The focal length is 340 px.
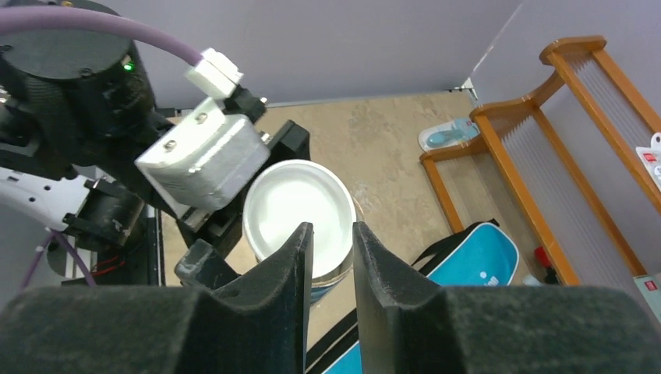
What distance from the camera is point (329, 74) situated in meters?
0.721

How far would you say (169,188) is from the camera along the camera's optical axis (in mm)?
167

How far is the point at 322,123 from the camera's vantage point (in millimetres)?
711

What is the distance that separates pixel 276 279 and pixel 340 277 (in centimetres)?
11.8

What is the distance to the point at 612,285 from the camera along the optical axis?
543mm

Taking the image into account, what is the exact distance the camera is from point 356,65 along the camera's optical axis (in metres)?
0.716

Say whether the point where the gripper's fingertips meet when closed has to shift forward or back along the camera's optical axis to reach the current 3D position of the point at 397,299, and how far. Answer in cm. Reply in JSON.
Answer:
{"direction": "back", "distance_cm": 8.3}

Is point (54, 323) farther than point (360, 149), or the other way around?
point (360, 149)

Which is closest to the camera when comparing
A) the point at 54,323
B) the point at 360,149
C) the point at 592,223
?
the point at 54,323

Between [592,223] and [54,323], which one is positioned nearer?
[54,323]

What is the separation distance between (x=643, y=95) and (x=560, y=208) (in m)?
0.218

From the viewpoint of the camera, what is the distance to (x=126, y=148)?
0.213m

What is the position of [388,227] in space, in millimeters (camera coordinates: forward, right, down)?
(634, 97, 64)

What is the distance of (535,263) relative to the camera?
641 millimetres

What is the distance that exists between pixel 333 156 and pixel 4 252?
542mm

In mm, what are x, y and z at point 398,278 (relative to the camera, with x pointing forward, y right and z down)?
(83, 15, 21)

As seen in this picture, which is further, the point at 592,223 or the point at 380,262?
the point at 592,223

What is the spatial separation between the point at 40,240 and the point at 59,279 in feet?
0.240

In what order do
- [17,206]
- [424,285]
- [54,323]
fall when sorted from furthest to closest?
[17,206] > [424,285] > [54,323]

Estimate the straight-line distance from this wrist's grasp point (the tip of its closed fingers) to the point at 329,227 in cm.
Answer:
4.9

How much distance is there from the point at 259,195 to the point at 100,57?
102 mm

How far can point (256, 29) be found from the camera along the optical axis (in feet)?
1.910

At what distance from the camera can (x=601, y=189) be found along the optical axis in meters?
0.555

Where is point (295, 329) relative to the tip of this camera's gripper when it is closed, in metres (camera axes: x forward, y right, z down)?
(-0.050, -0.010, 0.025)

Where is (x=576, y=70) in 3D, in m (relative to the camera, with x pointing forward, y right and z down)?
(0.524, 0.375, -0.191)

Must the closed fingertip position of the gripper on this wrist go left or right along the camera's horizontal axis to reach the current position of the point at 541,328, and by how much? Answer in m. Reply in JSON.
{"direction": "right", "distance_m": 0.021}

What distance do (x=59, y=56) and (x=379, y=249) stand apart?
0.576 ft
